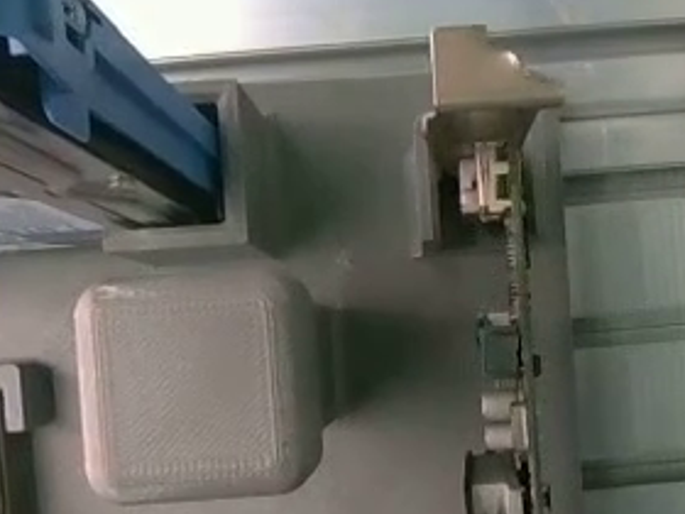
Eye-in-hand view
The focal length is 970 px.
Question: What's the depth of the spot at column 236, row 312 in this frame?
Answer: 4.9 in

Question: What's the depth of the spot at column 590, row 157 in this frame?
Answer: 10.5 in

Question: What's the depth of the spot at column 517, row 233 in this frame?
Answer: 7.3 in

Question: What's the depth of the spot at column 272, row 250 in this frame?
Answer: 9.9 in

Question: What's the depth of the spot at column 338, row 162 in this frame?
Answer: 10.5 in

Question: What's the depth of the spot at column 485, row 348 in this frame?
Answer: 7.6 in

